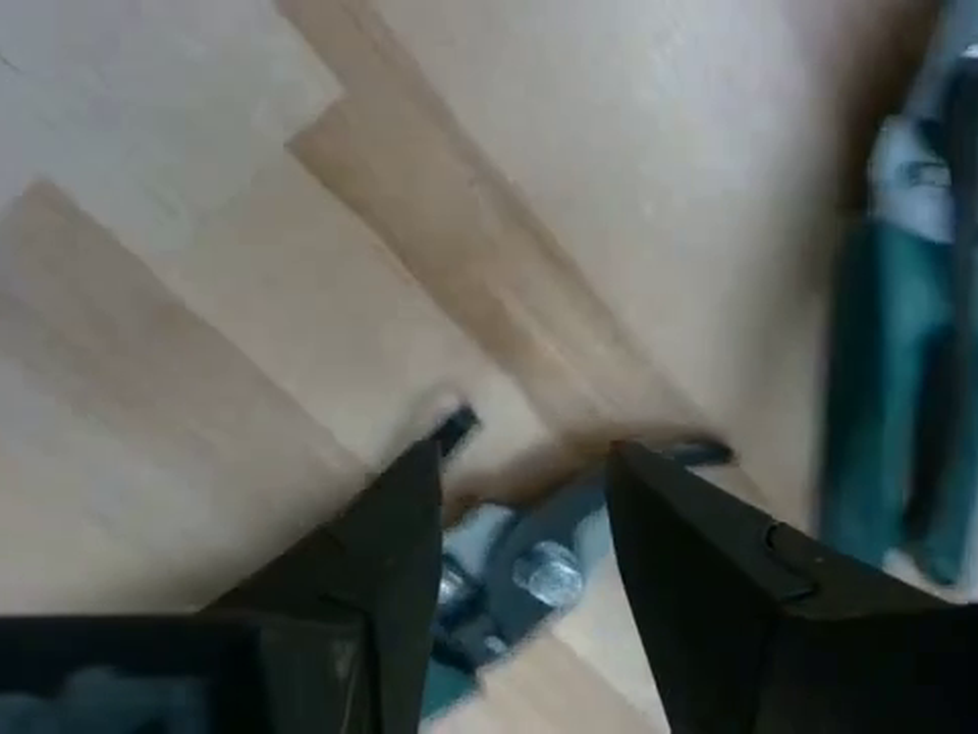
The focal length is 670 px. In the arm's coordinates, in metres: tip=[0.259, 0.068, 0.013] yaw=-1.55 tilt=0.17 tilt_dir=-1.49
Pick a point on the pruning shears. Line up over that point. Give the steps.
Pruning shears: at (510, 582)
Where the gripper would land: (505, 409)
Gap right in the picture ≈ 0.001 m
Gap up in the picture ≈ -0.038 m
Picture right, in the arm's axes = (cos(yaw), sin(yaw)) = (cos(-1.55), sin(-1.55)) = (0.021, -1.000)
Picture up, in the arm's axes = (-sin(yaw), cos(yaw)) = (1.000, 0.021)
Move = gap right · picture right + gap up · picture up = 0.001 · (0.021, -1.000) + (-0.038) · (1.000, 0.021) = (-0.038, -0.002) m
Goal = tip + move = (0.259, 0.068) + (-0.038, -0.002) = (0.221, 0.066) m
Distance to move = √((-0.038)² + (-0.002)²) = 0.038 m
Lined up to begin with (within 0.02 m)? 0.038 ≥ 0.02, so no
